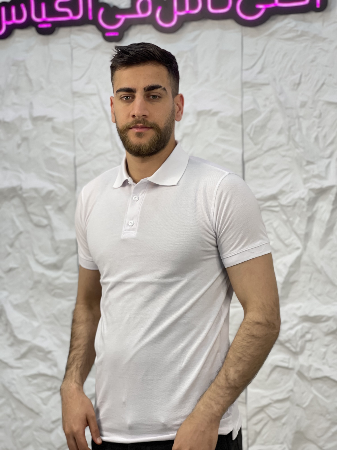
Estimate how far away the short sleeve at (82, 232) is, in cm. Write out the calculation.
Edges: (85, 185), (88, 269)
Physical size ≈ 21.5 cm
Size in the image = √((88 - 85)² + (269 - 185)²) = 84 px
Focal length ≈ 830 px
Depth = focal length · physical size / size in the image = 830 · 21.5 / 84 = 212.4 cm
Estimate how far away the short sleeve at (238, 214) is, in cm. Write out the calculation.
Edges: (223, 177), (248, 260)
Physical size ≈ 20.2 cm
Size in the image = √((248 - 223)² + (260 - 177)²) = 87 px
Depth = focal length · physical size / size in the image = 830 · 20.2 / 87 = 192.7 cm
